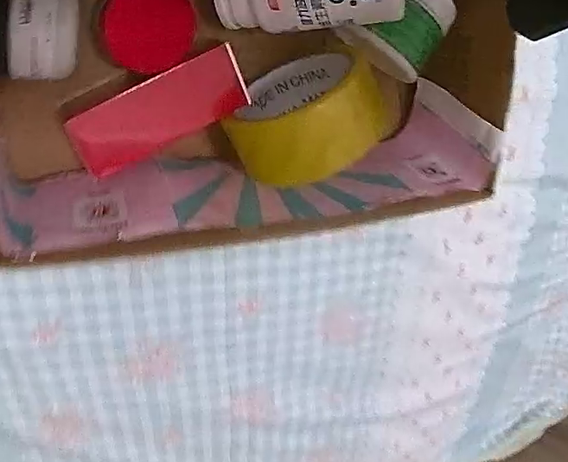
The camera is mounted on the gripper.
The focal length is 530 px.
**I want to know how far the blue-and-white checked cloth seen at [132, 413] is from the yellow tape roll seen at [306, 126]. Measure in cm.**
29.6 centimetres

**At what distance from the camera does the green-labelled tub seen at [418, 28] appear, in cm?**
29.5 centimetres

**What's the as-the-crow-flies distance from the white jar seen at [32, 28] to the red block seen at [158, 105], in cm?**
8.3 centimetres

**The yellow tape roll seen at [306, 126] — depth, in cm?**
27.3 centimetres

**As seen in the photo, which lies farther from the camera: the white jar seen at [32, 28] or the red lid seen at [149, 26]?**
the red lid

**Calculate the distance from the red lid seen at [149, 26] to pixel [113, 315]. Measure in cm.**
21.6 centimetres

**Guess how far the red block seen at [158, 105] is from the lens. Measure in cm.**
28.0 centimetres

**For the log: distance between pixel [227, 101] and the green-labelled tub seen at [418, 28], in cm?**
12.4 centimetres

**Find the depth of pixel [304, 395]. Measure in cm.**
49.9 centimetres

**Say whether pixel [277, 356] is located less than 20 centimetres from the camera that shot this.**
no

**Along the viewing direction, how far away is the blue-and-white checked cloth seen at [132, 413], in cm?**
42.5 centimetres

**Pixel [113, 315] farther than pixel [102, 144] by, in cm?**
10.1 centimetres

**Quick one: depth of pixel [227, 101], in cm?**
29.9 centimetres

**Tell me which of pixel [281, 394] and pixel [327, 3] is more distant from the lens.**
pixel [281, 394]

